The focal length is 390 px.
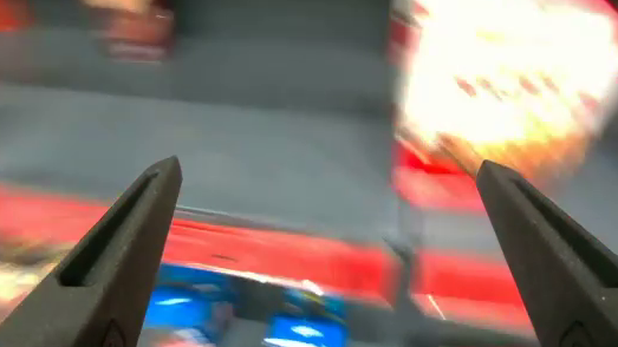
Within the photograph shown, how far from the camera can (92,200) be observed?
0.316 metres

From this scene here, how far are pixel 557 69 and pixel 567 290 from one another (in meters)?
0.169

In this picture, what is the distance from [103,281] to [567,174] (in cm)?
35.1

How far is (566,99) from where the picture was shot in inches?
8.51

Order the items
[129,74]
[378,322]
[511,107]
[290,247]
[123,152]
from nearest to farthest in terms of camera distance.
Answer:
1. [511,107]
2. [290,247]
3. [123,152]
4. [129,74]
5. [378,322]

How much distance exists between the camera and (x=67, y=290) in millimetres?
73

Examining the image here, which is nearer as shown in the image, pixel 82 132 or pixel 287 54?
pixel 82 132

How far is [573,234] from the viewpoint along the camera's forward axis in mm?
89

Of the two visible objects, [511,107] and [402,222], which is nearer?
[511,107]

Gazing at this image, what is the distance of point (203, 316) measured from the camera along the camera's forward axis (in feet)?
1.832

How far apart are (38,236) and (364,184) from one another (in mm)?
296

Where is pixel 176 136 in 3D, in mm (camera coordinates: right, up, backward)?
(-128, 36, -371)

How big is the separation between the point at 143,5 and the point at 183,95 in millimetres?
113

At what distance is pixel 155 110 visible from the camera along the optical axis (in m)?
0.402

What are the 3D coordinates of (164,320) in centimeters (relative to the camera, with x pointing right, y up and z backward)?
(-21.2, -21.6, -55.5)

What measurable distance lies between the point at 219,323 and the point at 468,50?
0.545 metres

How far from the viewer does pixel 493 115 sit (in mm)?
231

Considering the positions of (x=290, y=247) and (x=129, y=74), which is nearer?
(x=290, y=247)

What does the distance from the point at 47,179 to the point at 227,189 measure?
16.3 cm

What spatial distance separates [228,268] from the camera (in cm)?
30.8

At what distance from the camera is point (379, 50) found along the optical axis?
46.5 cm

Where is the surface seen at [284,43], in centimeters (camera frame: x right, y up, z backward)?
(-3.2, 16.3, -48.5)

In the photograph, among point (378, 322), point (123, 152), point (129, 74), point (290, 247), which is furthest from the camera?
point (378, 322)
